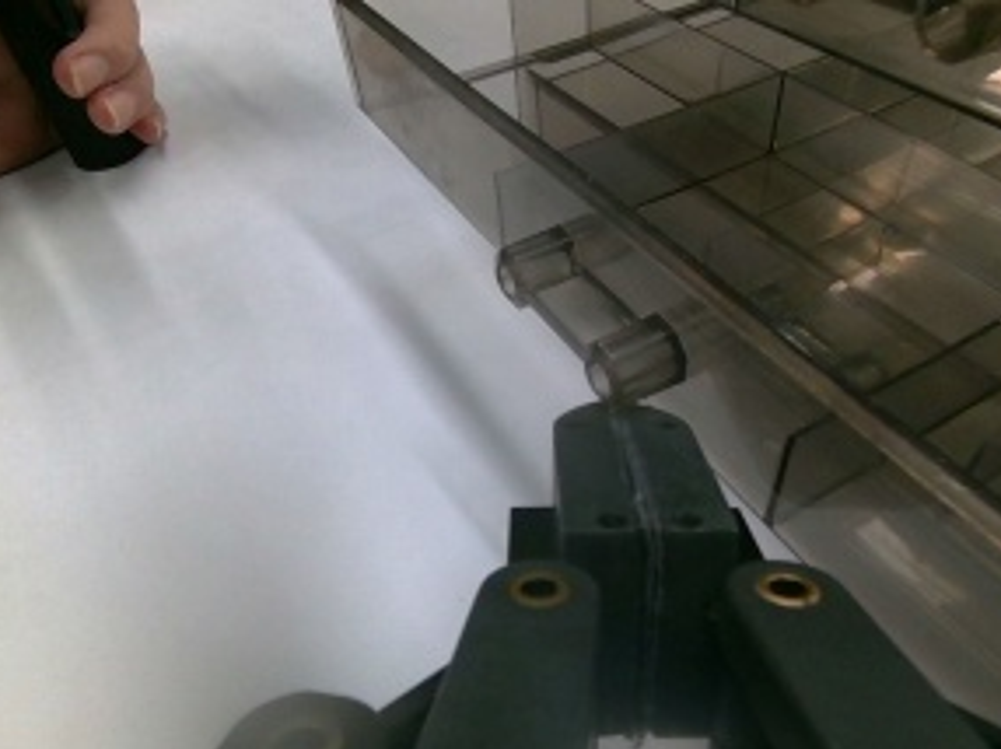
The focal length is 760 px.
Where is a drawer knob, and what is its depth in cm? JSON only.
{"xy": [635, 358], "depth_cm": 9.9}
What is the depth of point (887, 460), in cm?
7.6
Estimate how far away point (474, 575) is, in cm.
14.4
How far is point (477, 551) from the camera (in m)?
0.15
